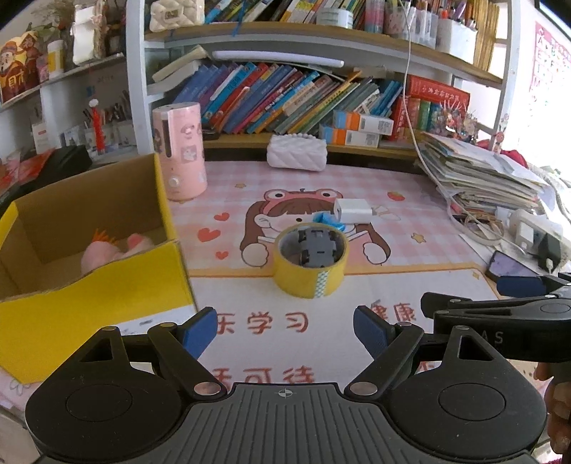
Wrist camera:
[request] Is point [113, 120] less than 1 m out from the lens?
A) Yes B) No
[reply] A)
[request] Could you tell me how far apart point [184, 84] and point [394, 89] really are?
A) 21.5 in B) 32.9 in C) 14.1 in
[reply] A)
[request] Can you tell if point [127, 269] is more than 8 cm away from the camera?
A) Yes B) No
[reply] A)
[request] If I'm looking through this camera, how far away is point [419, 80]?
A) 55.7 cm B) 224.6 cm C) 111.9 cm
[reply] A)
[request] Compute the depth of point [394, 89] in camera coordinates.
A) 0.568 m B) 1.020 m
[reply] A)
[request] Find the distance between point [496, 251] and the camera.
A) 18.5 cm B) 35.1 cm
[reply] B)
